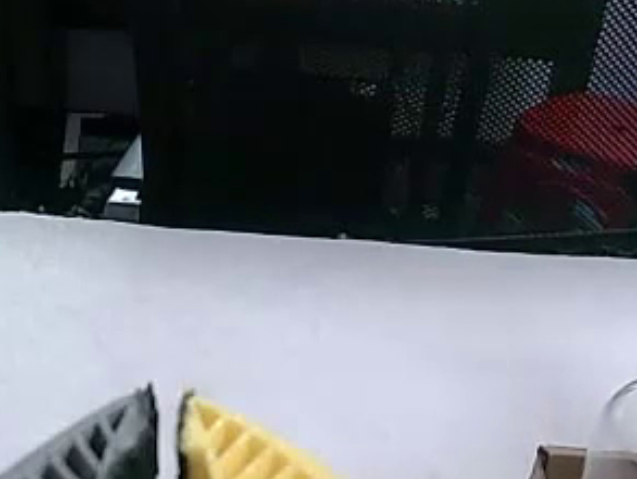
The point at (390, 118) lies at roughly 770 millimeters from the camera.
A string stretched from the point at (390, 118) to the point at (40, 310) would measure 365 millimeters.
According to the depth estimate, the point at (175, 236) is 566 millimeters from the camera.
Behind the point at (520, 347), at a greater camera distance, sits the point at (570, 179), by 297 millimeters.
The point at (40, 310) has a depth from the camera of 492 millimeters.
